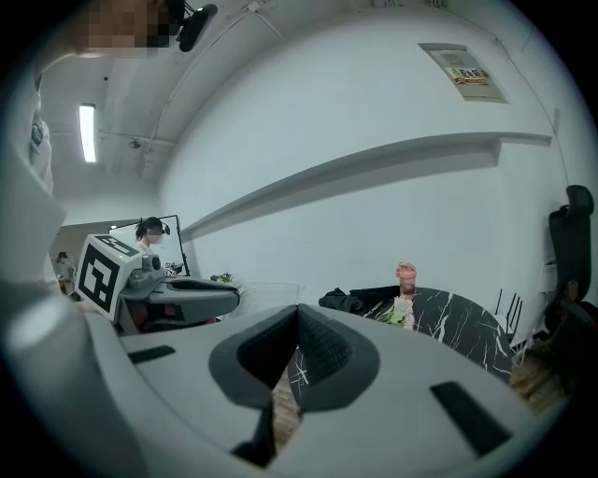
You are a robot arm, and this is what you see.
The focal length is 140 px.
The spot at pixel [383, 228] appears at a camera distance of 27.9 inches.
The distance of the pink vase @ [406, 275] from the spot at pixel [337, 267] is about 15.9 inches.
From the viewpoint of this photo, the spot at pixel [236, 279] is 53.5 inches away.
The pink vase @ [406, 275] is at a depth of 21.2 inches.
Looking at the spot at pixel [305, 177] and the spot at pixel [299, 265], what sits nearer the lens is the spot at pixel [305, 177].
